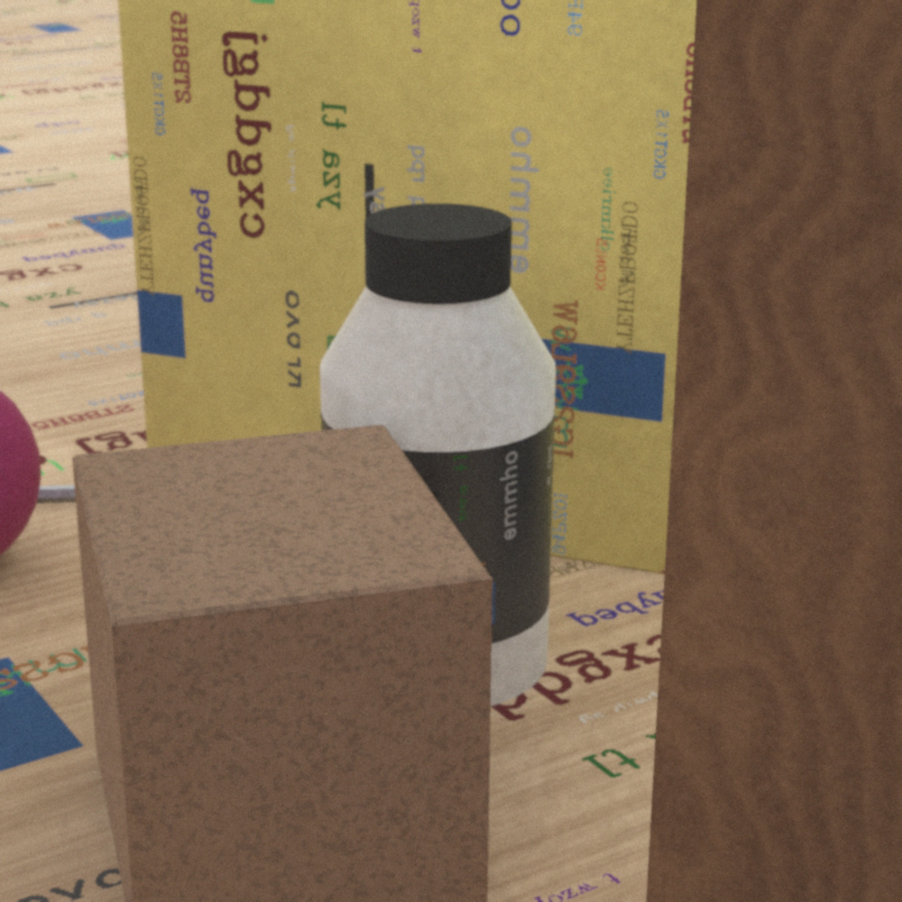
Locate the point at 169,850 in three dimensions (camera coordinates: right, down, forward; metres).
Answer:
(-0.046, 0.065, 0.283)

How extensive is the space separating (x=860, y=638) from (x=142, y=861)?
0.135 meters

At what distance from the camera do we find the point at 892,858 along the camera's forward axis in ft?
0.680

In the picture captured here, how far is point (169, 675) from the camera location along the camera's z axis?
27.1 centimetres

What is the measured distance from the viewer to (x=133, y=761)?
27.5 centimetres

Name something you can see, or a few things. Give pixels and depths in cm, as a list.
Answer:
- box (286, 672): 27.7 cm

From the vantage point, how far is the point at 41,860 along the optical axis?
0.319m

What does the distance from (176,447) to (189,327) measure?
5.01 inches

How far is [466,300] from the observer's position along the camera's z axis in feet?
1.135

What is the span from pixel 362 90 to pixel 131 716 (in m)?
0.192

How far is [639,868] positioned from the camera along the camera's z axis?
0.318m

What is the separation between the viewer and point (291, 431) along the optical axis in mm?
454

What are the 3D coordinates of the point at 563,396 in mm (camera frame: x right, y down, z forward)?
(27, -13, 423)

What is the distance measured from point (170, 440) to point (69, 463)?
0.044 metres

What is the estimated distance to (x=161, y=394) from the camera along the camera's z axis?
1.523ft

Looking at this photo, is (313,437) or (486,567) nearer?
(313,437)

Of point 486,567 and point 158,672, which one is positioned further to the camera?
point 486,567

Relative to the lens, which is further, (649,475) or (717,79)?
(649,475)
